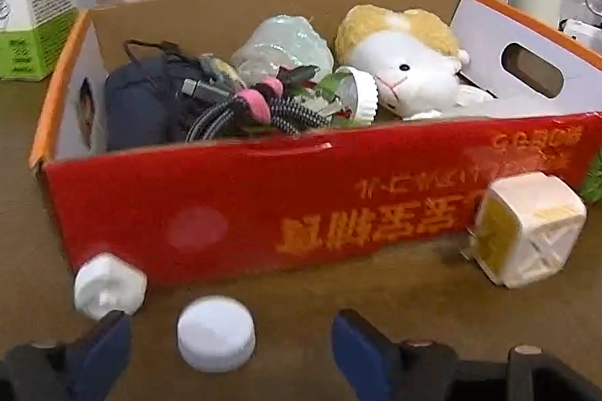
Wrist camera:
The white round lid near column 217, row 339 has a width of 2.9cm.
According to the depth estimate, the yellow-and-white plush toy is 30.4cm from the camera.
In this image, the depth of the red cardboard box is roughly 18.5cm.
